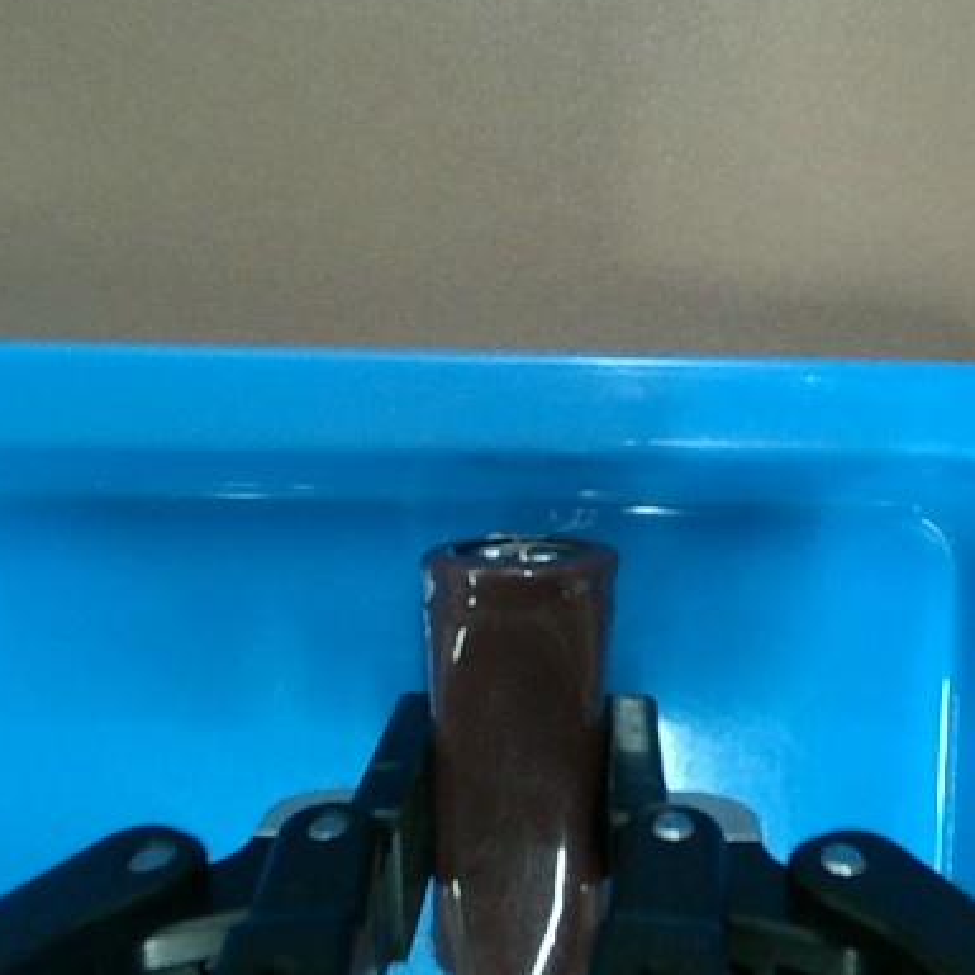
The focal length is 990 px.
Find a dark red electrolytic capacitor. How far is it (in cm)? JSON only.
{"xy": [517, 609], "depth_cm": 13.7}
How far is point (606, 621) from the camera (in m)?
0.144
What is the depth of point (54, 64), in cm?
15.8
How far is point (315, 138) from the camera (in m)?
0.161
